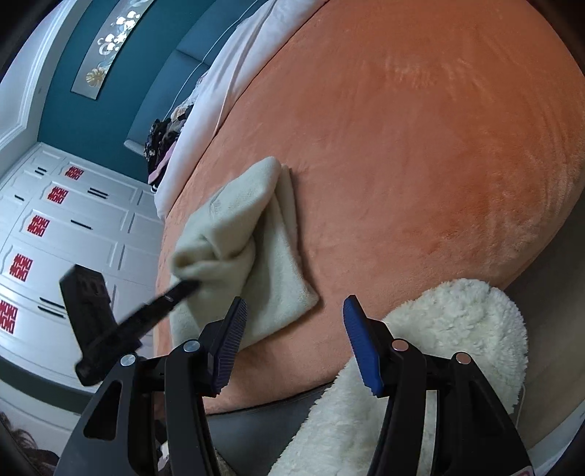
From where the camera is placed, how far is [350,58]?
0.308 m

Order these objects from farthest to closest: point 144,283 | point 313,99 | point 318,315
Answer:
point 144,283 → point 313,99 → point 318,315

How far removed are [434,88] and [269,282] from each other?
296mm

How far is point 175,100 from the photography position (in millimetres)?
1344

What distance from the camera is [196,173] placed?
0.911 metres

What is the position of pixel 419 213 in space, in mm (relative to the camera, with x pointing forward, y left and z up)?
(164, -101, 27)

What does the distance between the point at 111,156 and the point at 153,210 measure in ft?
2.446

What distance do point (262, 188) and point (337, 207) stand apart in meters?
0.097

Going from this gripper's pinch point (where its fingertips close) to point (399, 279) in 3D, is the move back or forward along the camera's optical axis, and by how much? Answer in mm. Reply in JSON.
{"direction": "forward", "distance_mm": 34}

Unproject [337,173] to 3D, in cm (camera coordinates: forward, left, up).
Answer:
(24.8, -4.8, 8.4)

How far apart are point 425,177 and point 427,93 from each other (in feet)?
0.377

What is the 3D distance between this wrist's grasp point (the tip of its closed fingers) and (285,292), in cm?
10.7

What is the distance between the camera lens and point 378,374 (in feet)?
0.219

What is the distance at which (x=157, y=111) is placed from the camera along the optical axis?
1358 millimetres

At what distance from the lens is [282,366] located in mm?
220

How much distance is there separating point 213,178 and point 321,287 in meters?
0.565

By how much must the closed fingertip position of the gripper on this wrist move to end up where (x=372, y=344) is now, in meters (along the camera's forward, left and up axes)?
(-0.051, -0.029, -0.001)

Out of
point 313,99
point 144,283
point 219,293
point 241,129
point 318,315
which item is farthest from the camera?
point 144,283

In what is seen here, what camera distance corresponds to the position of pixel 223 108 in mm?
873

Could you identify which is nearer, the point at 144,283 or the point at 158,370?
the point at 158,370

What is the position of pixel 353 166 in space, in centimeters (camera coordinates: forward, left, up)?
(23.3, -6.3, 8.9)

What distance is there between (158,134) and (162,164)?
0.992ft

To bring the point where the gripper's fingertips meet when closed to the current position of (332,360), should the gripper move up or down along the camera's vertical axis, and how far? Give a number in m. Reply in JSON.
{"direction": "down", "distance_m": 0.064}

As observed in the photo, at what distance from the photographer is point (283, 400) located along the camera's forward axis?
0.685ft

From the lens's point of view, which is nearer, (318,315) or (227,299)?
(318,315)

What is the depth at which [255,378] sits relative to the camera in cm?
24.4
